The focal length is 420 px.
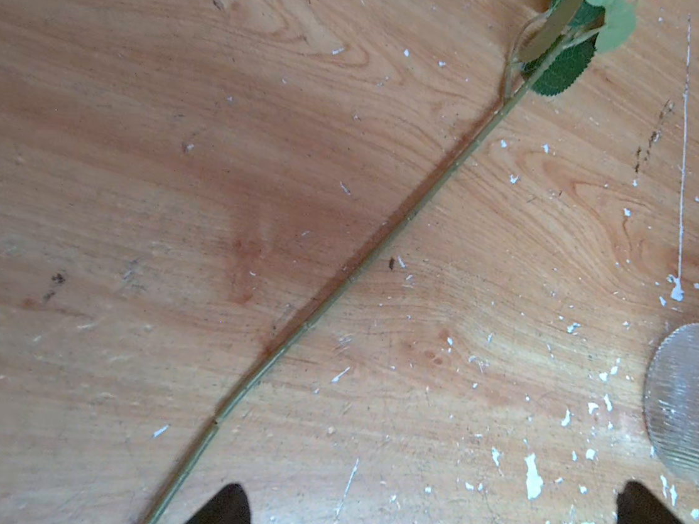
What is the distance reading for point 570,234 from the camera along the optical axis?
0.213 metres

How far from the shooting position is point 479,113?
207 millimetres

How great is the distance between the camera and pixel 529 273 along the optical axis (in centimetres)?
20.6

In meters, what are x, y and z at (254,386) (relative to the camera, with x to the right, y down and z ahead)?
(-0.035, 0.046, 0.176)

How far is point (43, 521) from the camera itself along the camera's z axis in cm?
16.2

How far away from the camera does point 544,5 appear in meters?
0.220

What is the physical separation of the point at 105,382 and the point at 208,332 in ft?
0.116

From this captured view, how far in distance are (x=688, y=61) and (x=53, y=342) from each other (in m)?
0.364

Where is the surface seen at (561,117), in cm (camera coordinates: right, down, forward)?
(11.8, -7.5, 21.7)

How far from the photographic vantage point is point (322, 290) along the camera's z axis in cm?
18.5

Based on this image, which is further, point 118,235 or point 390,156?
point 390,156

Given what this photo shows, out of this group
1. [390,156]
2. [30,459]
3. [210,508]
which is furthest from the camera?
[390,156]

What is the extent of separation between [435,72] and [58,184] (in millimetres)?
158

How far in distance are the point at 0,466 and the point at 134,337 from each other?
0.051 metres

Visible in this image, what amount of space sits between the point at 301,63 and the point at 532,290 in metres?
0.149

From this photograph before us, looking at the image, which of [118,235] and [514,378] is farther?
[514,378]

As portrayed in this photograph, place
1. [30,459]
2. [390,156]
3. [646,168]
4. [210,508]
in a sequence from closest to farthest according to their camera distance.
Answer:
[210,508] → [30,459] → [390,156] → [646,168]

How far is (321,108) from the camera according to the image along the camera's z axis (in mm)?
191

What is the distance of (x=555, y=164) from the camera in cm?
21.4

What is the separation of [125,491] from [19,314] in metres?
0.067

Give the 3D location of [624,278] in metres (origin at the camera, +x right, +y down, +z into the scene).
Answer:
(0.159, 0.009, 0.218)

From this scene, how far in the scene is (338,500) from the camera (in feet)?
0.587
